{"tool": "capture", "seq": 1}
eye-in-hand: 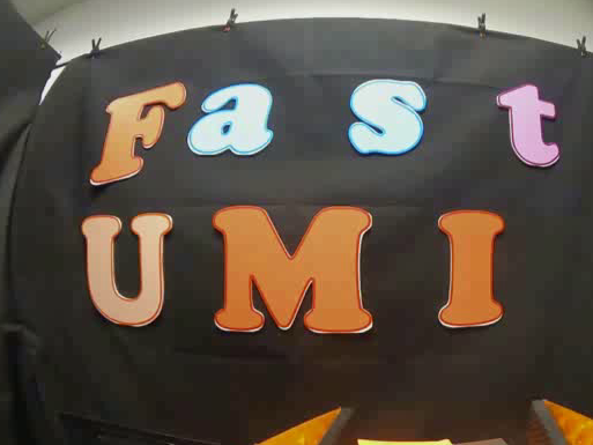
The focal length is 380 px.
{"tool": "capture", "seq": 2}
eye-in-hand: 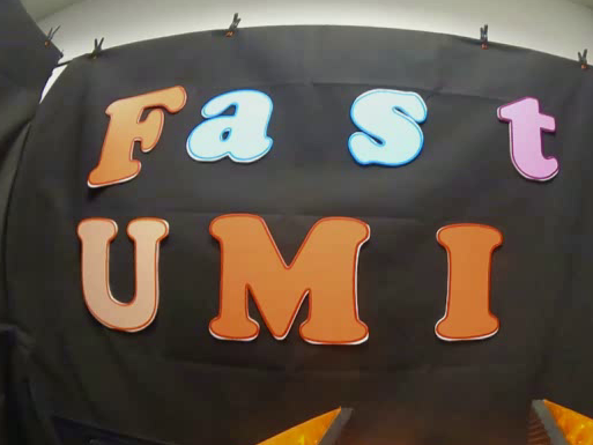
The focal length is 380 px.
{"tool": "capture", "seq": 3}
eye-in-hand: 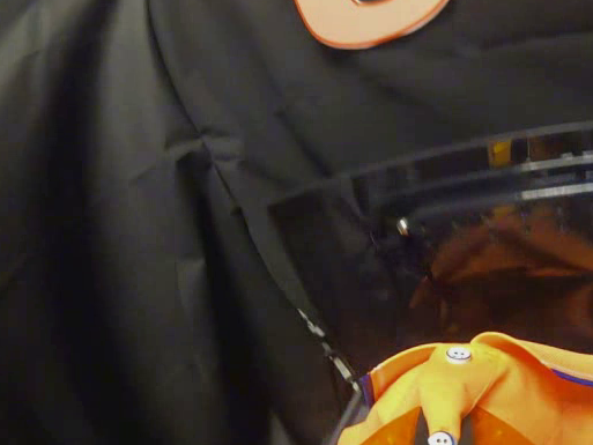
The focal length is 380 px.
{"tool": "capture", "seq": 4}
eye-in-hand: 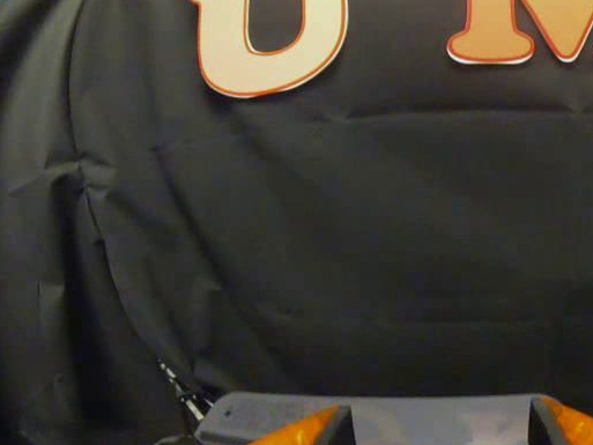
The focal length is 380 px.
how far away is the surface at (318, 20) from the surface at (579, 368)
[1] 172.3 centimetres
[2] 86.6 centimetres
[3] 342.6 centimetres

[2]

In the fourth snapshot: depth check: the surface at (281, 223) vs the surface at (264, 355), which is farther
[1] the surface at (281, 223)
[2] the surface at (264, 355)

[2]

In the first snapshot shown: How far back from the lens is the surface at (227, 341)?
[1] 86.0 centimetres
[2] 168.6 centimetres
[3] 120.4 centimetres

[1]

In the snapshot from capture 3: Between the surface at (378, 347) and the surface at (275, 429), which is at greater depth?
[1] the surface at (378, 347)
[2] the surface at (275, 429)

[2]

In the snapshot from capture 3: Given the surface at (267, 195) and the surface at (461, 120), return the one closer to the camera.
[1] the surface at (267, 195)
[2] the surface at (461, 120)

[2]

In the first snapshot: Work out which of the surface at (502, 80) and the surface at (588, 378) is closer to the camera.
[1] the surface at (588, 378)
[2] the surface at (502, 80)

[1]

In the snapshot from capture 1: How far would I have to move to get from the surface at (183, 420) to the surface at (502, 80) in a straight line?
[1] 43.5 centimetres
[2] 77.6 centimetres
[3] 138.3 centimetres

[3]

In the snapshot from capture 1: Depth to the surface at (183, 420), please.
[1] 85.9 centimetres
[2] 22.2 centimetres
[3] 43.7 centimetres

[1]

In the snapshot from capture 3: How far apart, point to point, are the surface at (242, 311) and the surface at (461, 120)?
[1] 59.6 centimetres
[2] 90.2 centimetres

[1]

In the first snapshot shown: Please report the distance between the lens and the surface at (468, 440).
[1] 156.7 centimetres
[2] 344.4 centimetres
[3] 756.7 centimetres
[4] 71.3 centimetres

[4]

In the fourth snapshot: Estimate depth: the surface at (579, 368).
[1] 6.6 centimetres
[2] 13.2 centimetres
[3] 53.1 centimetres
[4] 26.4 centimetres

[3]

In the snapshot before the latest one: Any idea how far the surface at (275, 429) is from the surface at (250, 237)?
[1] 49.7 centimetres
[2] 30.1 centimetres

[1]

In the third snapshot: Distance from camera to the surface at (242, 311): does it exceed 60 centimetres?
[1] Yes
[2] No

[1]

